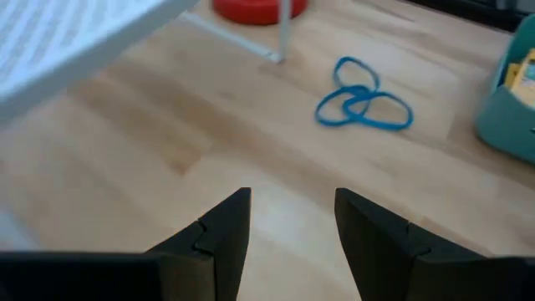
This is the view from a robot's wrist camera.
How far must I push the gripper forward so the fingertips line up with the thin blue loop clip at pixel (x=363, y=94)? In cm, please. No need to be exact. 21 centimeters
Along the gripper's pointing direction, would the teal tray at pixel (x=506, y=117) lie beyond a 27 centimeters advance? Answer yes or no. no
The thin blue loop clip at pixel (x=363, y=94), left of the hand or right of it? right
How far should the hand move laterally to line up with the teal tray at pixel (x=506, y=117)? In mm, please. right: 195 millimeters
